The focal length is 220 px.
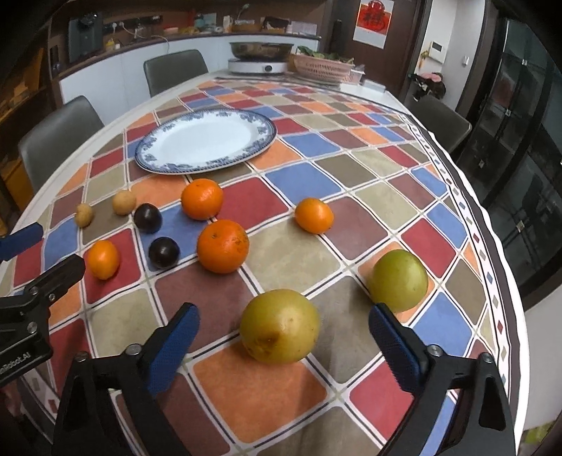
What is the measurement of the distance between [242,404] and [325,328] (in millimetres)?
80

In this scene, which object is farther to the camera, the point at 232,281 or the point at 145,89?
the point at 145,89

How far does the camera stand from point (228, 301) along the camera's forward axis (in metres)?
0.151

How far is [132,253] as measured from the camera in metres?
0.163

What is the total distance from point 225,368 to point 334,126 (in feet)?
1.349

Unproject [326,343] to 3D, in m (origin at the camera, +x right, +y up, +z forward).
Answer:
(0.030, -0.072, 0.140)

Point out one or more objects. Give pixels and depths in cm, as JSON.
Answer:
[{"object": "yellow-green fruit", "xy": [280, 326], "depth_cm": 10.2}, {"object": "empty blue-rimmed white plate", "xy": [147, 161], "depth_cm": 22.9}]

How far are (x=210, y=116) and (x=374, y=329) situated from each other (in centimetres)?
40.0

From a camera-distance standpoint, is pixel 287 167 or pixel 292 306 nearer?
pixel 292 306

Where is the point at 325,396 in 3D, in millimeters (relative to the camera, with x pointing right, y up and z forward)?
(27, -103, 116)

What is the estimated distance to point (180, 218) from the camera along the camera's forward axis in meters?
0.193

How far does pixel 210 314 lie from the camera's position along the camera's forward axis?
0.471 ft

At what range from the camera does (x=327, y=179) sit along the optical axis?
252 mm

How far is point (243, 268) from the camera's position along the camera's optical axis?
169 millimetres

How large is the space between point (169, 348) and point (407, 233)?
0.241 m

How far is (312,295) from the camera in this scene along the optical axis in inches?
6.36

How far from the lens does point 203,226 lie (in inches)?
7.47

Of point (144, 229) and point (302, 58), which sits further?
point (302, 58)
